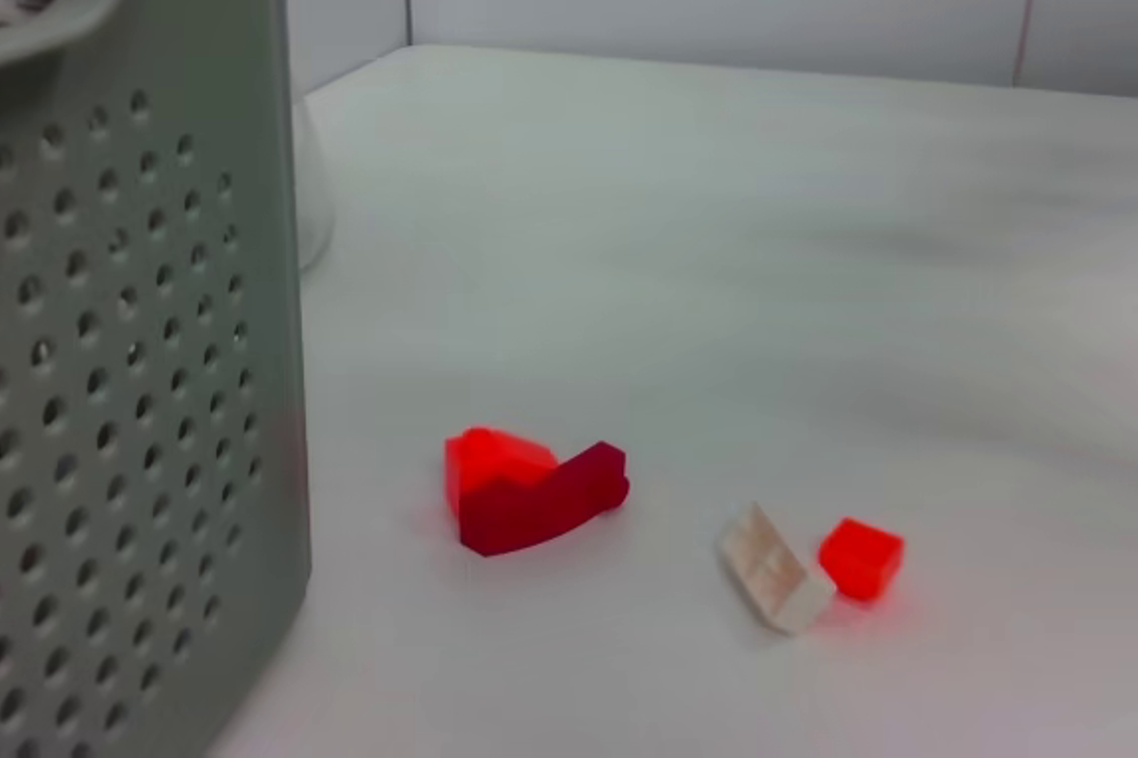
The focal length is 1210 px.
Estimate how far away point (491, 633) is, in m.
0.29
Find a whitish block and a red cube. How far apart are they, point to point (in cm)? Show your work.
Whitish block: at (775, 564), depth ≈ 29.3 cm
Red cube: at (860, 556), depth ≈ 29.4 cm
Offset in the image plane ≈ 2.1 cm
Depth offset = 29.4 - 29.3 = 0.1 cm
Straight-line distance = sqrt(offset in the image plane^2 + depth offset^2) = sqrt(2.1^2 + 0.1^2) = 2.1 cm
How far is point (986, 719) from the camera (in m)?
0.26
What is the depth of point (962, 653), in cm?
28.0
